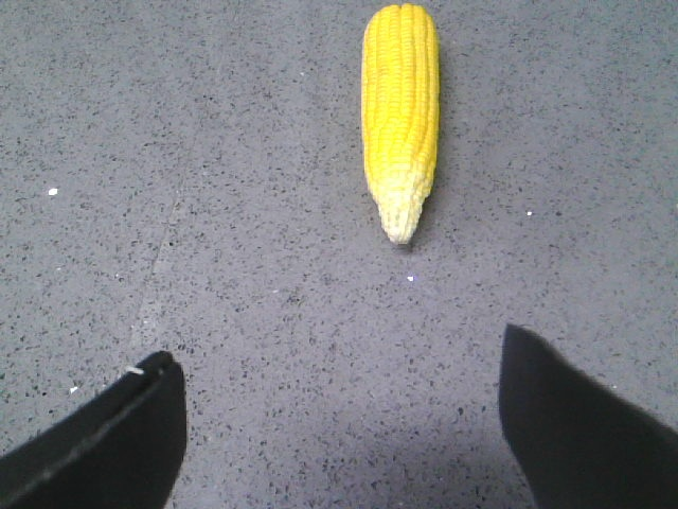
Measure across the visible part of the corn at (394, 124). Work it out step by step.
Physical span ≈ 4.7 cm
Endpoints: (361, 124), (440, 124)
Apparent span = 440 − 361 = 79 px
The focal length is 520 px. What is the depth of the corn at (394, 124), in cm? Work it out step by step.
Depth = focal length × physical span ÷ apparent span = 520 × 4.7 ÷ 79 = 30.9 cm
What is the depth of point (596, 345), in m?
0.28
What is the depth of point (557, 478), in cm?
9.2
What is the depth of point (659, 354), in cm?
27.2
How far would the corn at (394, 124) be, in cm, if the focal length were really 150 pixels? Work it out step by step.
Depth = focal length × physical span ÷ apparent span = 150 × 4.7 ÷ 79 = 8.9 cm
